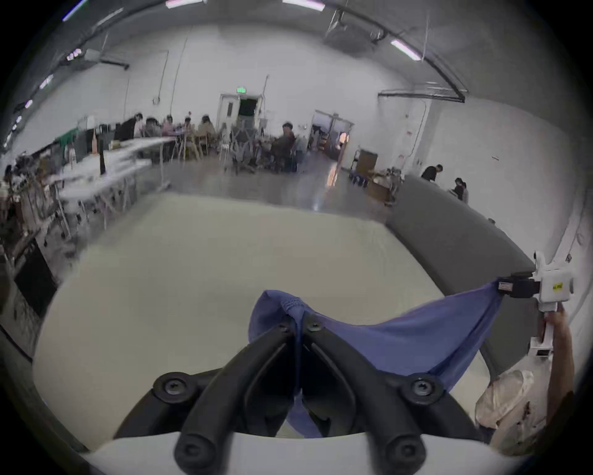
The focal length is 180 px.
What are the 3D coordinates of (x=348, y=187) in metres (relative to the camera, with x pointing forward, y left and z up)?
(4.701, -1.450, 1.427)

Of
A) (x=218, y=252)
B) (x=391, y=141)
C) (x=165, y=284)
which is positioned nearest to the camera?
(x=165, y=284)

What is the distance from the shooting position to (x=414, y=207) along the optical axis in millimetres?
1123

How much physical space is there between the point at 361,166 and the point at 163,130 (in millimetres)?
5800

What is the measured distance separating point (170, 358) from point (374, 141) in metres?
8.576

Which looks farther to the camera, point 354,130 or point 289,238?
point 354,130

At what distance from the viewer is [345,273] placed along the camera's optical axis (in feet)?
2.628

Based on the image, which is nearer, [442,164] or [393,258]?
[393,258]

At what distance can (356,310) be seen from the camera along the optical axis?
630mm

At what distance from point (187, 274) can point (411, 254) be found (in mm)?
1374

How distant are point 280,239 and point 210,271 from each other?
400 millimetres

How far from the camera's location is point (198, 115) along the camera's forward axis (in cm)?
477.9

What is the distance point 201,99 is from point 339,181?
5822mm

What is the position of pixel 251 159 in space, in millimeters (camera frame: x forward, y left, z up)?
(3664, 1022, 1789)

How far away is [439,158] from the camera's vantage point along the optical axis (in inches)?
207.27

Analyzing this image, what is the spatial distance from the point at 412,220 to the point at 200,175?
3.386 m

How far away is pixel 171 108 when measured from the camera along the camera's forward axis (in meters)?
4.275

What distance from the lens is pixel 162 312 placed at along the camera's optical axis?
424 mm

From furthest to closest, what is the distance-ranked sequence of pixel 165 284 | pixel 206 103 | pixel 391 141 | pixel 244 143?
pixel 391 141 → pixel 206 103 → pixel 244 143 → pixel 165 284

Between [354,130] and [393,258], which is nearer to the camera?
[393,258]

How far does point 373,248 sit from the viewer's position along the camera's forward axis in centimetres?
106.8

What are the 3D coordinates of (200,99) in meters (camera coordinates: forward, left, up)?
(4.438, 3.476, 5.015)

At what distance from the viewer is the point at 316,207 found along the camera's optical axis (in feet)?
9.122
